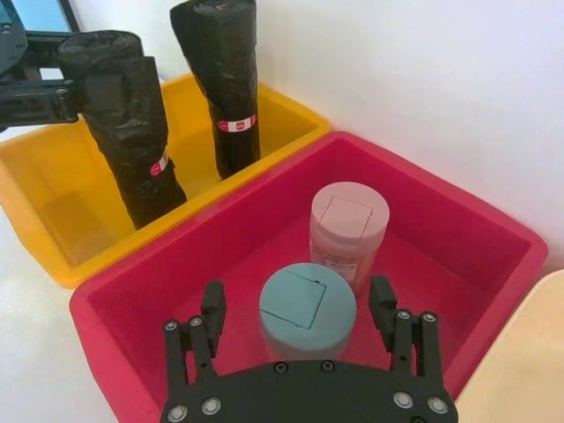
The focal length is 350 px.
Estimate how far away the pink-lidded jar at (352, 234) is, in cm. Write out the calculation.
Physical size: about 4.7 cm
Edges: (310, 216), (379, 246)
Size in the image = sqrt((379 - 310)^2 + (246 - 216)^2) = 75 px
Distance from the camera = focal length * physical size / size in the image = 350 * 4.7 / 75 = 21.9 cm
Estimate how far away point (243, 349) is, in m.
0.238
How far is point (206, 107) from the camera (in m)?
0.401
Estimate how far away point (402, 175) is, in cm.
26.8
